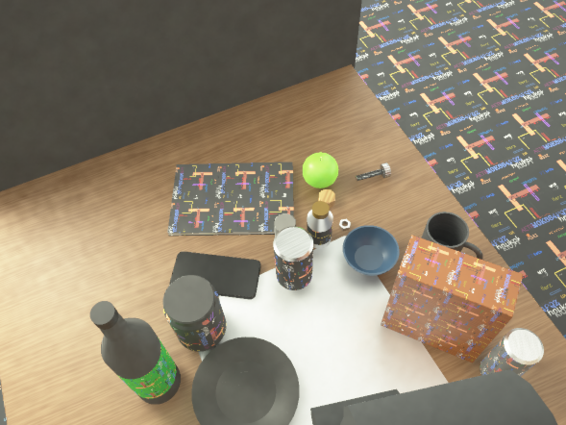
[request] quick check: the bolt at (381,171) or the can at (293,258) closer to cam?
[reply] the can
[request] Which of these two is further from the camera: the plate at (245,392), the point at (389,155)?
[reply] the point at (389,155)
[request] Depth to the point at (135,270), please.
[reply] 39.6 in
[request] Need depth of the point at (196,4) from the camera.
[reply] 38.1 in
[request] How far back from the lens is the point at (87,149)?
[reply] 44.4 in
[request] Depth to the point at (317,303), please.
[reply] 37.9 in
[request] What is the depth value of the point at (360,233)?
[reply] 39.7 in
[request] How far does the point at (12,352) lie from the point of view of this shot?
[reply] 36.6 in
